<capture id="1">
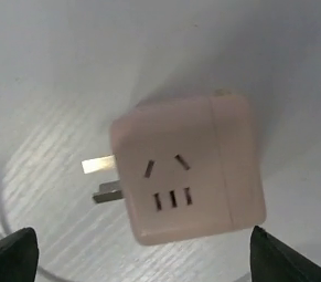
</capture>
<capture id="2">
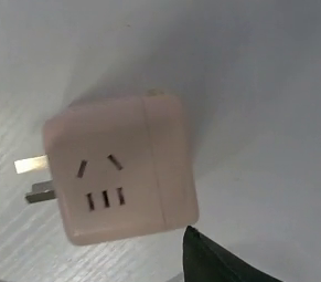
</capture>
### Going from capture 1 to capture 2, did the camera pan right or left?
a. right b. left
a. right

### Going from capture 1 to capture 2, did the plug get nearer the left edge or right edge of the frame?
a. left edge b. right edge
a. left edge

